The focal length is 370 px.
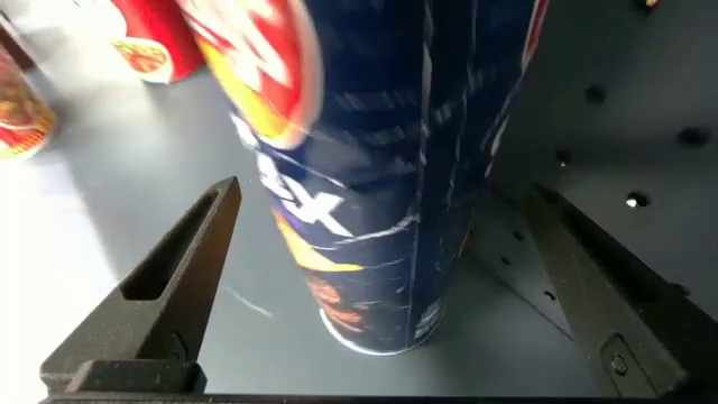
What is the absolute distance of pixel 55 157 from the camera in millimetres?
299

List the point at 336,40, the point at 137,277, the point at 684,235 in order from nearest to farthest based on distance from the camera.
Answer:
the point at 336,40
the point at 137,277
the point at 684,235

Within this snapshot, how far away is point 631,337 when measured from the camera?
0.074m

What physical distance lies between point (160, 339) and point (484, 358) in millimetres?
161

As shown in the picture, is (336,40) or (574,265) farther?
(574,265)

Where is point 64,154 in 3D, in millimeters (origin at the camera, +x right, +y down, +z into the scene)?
(-241, -38, 299)

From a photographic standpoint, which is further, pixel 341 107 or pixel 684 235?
pixel 684 235

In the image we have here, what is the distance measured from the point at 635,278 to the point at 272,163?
8.6 cm

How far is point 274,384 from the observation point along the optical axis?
7.65 inches

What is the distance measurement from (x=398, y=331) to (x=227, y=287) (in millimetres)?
120

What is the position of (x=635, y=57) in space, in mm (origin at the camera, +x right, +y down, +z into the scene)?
(71, -36, 92)

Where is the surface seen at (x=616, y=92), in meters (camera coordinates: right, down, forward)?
(0.072, -0.030, 0.101)

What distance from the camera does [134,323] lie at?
0.070 m

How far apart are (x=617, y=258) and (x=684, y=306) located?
1.6 centimetres

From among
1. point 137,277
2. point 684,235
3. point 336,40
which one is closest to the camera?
point 336,40

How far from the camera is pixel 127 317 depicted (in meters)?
0.071

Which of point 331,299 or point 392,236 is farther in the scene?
point 331,299

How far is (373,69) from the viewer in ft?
0.192

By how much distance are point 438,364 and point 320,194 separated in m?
0.142

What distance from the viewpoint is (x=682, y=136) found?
0.095 m

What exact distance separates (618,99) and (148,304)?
128 mm

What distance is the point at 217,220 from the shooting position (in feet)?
0.331

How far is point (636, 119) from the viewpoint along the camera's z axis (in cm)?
10.1
